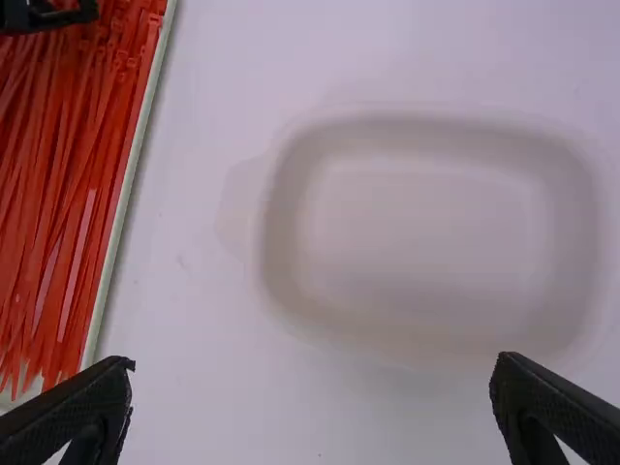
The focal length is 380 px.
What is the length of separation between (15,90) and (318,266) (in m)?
0.304

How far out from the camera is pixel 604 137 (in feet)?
0.764

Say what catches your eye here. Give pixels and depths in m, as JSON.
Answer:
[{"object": "shallow white dish", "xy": [426, 232], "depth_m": 0.245}]

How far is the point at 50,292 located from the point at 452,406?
0.987ft

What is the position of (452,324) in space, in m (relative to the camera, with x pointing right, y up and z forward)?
(0.087, -0.053, 0.233)

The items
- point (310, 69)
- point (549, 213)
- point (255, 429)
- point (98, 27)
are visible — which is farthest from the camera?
point (98, 27)

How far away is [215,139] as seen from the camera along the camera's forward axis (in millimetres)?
293

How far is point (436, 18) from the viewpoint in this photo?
0.269 m

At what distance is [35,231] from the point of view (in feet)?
0.991

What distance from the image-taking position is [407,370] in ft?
0.774

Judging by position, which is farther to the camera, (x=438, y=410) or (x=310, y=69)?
(x=310, y=69)

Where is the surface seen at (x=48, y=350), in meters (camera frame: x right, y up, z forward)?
(-0.201, -0.087, 0.287)

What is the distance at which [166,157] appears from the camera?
0.983 feet

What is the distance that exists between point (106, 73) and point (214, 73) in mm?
90

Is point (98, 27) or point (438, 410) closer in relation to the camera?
point (438, 410)

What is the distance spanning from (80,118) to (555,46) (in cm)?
35.5

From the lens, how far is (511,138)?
0.738ft

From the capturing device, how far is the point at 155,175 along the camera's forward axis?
0.299 m
